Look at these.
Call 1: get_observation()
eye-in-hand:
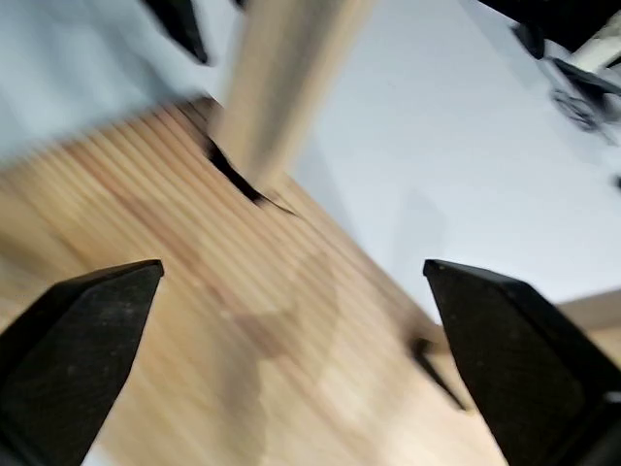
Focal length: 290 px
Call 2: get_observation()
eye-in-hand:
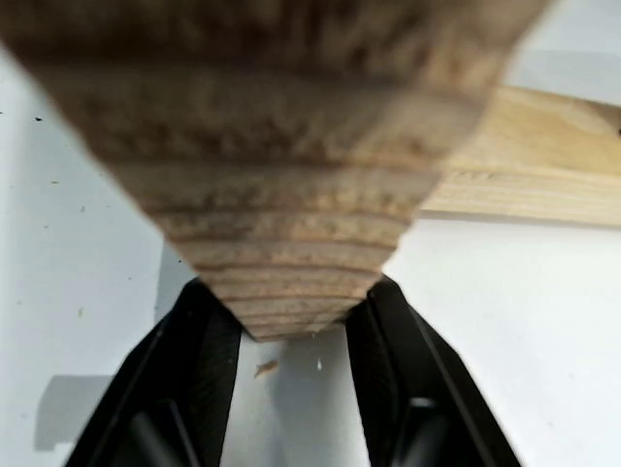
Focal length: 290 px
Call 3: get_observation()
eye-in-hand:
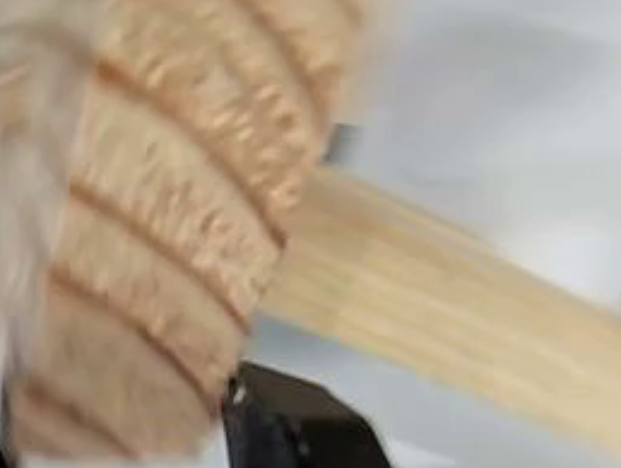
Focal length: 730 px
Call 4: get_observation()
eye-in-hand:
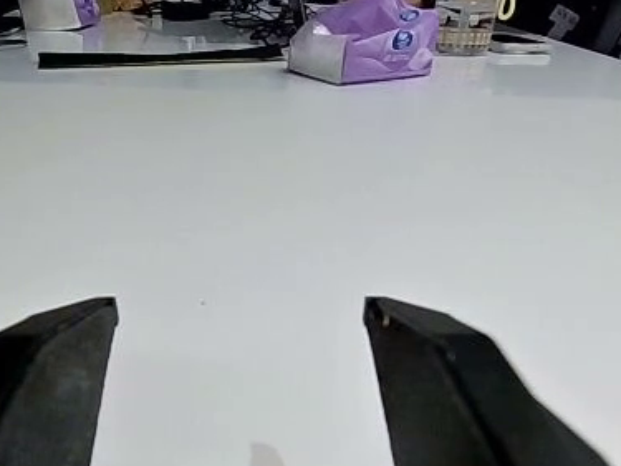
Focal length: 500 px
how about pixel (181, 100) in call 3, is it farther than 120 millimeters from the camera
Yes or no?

No.

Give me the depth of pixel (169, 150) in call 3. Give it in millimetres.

86 millimeters.

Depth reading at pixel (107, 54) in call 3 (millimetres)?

82 millimeters.

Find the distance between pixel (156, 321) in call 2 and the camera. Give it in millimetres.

86 millimeters.

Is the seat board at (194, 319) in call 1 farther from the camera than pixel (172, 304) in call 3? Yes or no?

Yes.

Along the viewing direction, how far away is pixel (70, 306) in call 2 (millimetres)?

88 millimeters.

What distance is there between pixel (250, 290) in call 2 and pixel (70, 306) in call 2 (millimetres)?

65 millimeters.

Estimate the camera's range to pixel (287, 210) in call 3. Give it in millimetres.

93 millimeters.

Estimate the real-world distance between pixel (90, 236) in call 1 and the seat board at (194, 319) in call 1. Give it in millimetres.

62 millimeters.

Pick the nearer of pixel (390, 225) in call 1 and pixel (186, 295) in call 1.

Pixel (186, 295) in call 1.

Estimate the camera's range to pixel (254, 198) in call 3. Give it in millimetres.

91 millimeters.

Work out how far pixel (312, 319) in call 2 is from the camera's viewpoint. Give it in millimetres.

79 millimeters.

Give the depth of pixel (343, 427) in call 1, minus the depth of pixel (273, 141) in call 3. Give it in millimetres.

48 millimeters.

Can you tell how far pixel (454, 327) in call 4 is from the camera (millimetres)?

77 millimeters.

